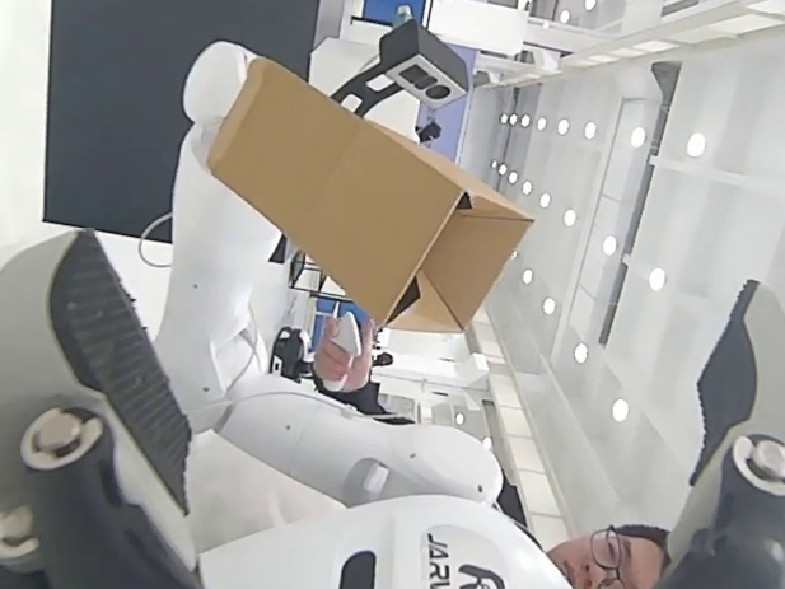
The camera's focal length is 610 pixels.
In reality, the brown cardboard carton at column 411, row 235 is 8.1 centimeters wide.
